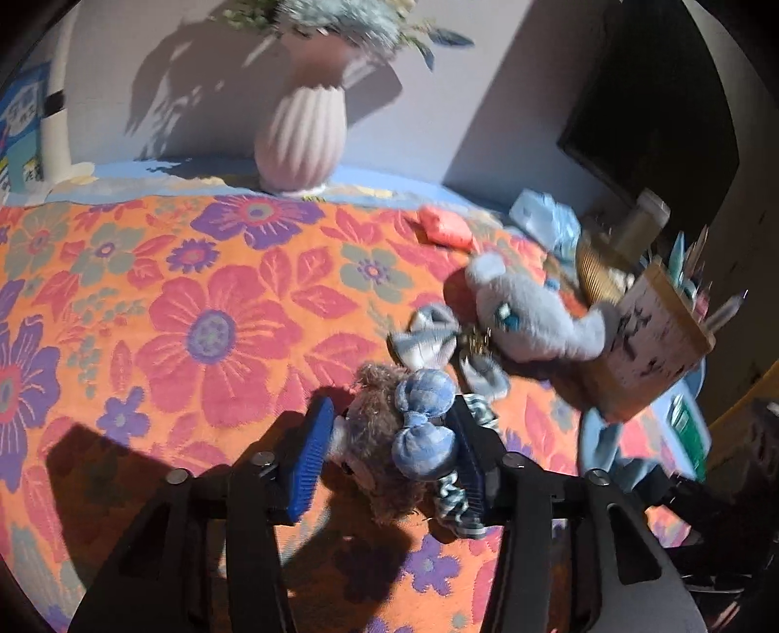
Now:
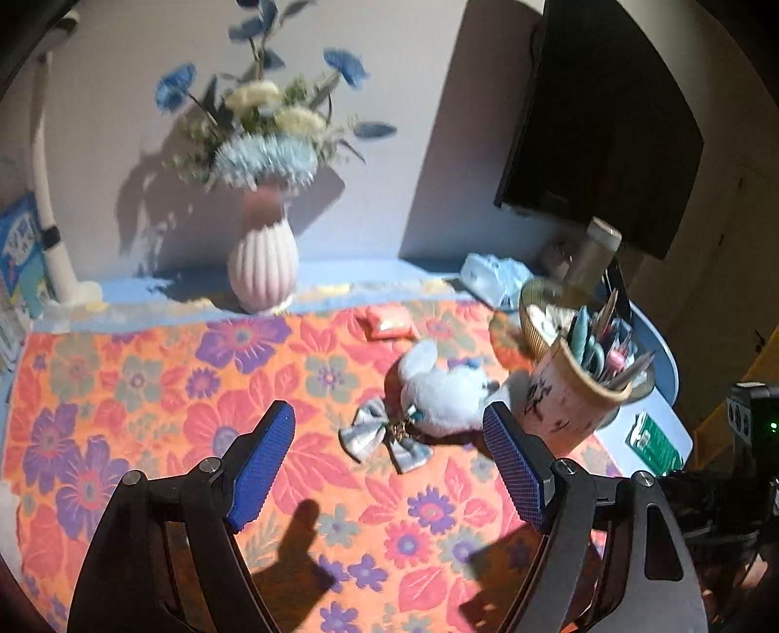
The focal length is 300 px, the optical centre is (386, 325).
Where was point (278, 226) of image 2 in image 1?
[334, 91]
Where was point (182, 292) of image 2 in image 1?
[189, 171]
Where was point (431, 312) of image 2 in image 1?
[485, 235]
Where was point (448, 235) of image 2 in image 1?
[496, 173]
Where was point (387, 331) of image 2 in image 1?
[446, 235]
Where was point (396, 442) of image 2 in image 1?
[467, 361]
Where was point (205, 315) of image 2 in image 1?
[214, 190]
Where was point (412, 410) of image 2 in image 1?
[504, 312]
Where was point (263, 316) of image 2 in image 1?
[289, 197]
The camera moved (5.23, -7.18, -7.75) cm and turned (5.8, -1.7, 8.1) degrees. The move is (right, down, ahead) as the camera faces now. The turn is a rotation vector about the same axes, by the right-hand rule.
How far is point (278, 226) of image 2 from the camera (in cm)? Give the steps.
In image 1: (334, 91)
Lens distortion: too large to triangulate
Estimated depth: about 30.7 cm
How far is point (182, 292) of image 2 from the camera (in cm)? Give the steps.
In image 1: (189, 171)
Lens distortion: too large to triangulate
Estimated depth: about 36.3 cm
